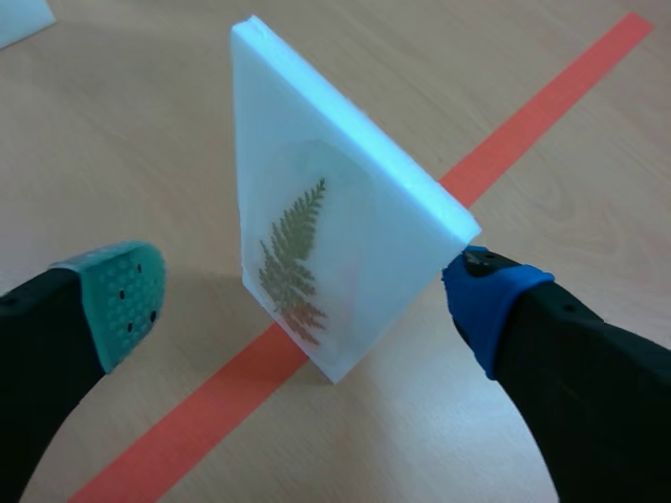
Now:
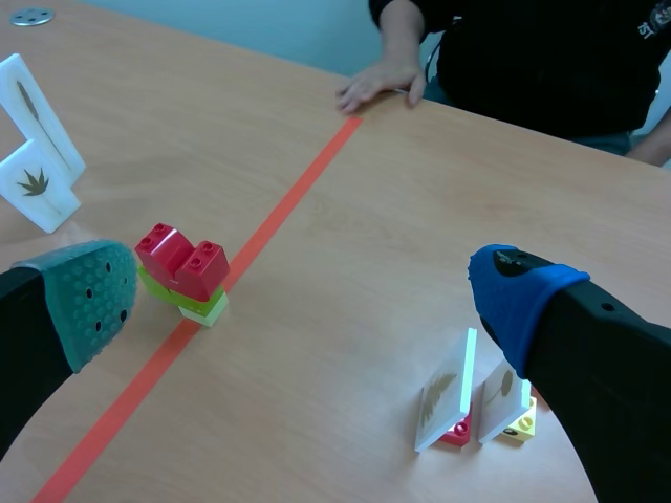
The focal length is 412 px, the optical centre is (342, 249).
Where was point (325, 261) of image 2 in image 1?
hidden
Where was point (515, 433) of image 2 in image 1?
out of view
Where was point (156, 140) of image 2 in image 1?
out of view
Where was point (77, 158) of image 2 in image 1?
out of view
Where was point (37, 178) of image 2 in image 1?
out of view
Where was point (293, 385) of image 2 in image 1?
out of view
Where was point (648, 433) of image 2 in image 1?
on the gripper
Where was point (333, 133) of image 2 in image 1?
[595, 37]
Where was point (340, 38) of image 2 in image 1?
out of view
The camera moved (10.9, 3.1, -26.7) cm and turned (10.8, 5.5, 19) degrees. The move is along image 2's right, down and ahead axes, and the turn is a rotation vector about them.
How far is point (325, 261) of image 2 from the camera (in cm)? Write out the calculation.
Match in image 1: hidden, so can't triangulate
Depth ≈ 44.7 cm
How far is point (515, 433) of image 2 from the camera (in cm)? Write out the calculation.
Match in image 1: out of view, so can't triangulate
Depth ≈ 33.6 cm
